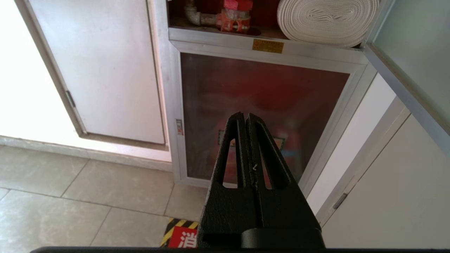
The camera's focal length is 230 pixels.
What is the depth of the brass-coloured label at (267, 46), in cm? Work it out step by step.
Physical size ≈ 9.0 cm
Endpoints: (253, 44), (282, 48)
Size in pixels = √((282 − 253)² + (48 − 44)²) = 29 px
Distance = focal length × physical size ÷ size in pixels = 230 × 9.0 ÷ 29 = 71.4 cm
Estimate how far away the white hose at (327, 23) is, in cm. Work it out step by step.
Physical size ≈ 25.8 cm
Endpoints: (278, 23), (369, 23)
Size in pixels = 369 − 278 = 91 px
Distance = focal length × physical size ÷ size in pixels = 230 × 25.8 ÷ 91 = 65.2 cm
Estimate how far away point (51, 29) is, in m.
0.994
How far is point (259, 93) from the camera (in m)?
0.815
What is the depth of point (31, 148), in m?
1.508
